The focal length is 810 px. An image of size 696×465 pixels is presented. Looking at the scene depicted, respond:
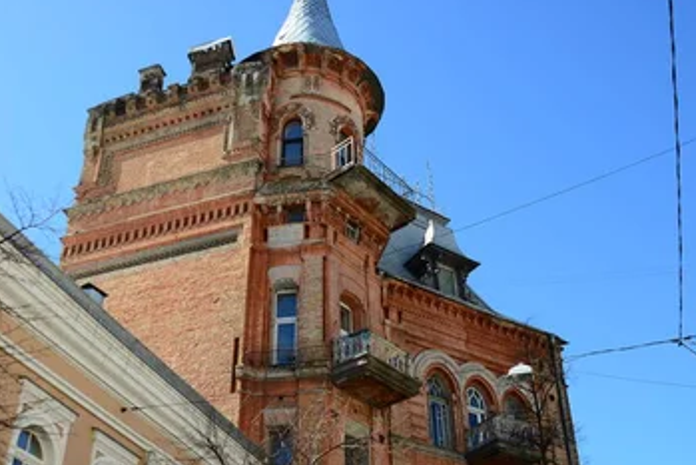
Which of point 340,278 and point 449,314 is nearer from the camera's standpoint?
point 340,278

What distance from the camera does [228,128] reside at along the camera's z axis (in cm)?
2679

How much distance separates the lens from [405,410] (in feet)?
80.5

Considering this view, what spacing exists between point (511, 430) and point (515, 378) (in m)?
2.83

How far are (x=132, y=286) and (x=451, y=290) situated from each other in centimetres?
1165

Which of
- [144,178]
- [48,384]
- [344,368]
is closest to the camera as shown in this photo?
[48,384]

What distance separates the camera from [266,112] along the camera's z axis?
2694cm

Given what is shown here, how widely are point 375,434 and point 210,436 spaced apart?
7.29 m

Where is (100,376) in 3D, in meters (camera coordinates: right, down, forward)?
(-4.16, 2.41, 13.50)

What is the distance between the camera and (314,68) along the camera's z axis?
2826 cm

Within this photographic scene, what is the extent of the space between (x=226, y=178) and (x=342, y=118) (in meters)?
4.88

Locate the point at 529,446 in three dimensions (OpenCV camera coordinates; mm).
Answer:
(5669, 6659, 24952)

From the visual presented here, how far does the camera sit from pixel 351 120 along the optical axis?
1114 inches

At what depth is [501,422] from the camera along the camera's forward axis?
25.7 meters

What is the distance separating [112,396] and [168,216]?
39.7 ft

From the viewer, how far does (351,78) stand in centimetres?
2895

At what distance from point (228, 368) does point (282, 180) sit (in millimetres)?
6256

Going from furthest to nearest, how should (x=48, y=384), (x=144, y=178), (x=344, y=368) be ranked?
(x=144, y=178) → (x=344, y=368) → (x=48, y=384)

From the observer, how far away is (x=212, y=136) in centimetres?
2702

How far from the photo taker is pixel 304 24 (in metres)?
30.4

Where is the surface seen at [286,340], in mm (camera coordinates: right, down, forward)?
(-1749, 3047, 22802)
